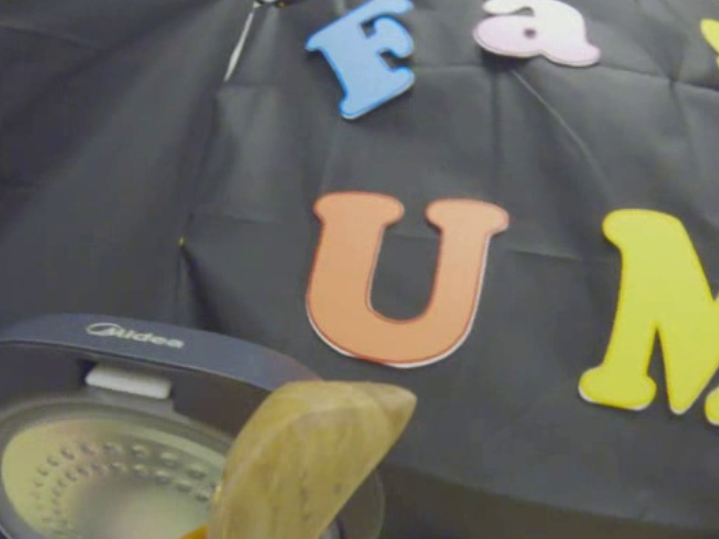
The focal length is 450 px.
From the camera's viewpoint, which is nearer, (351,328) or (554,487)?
(554,487)

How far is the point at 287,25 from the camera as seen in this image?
97.8cm

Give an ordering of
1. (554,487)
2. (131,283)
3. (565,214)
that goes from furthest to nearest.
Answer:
(131,283) > (565,214) > (554,487)

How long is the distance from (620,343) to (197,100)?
96.8cm

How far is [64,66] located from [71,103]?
134 millimetres

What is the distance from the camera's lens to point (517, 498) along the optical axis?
54.6cm

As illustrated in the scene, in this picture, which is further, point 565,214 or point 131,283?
point 131,283

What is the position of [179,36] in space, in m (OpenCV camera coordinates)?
(-0.364, -0.669, 0.897)

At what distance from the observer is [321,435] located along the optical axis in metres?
0.080

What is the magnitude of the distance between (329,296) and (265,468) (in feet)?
2.202

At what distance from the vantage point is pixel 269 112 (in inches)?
35.49

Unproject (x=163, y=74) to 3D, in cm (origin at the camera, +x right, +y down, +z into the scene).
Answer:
(-39.3, -53.1, 87.3)

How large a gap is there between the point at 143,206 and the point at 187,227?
0.105 meters

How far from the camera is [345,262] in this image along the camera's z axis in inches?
29.57

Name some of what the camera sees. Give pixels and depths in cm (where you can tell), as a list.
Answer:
- spoon bowl [296,472]: 7.7 cm
- lid [98,481]

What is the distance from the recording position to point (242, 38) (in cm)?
101.7

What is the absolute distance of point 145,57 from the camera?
0.841 metres

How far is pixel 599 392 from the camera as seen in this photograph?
1.794ft
